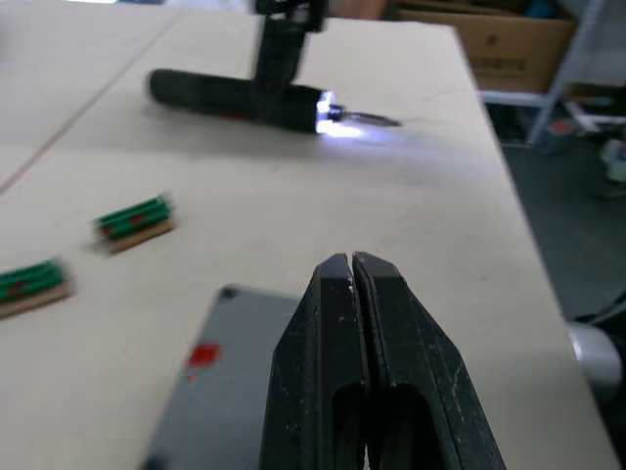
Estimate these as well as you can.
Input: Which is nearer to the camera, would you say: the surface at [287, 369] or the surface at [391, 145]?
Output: The surface at [287, 369]
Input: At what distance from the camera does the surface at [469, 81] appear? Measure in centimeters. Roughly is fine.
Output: 43 centimetres
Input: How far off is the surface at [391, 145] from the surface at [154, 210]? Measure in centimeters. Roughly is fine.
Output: 20 centimetres
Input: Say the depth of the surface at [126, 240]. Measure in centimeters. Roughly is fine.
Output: 24 centimetres
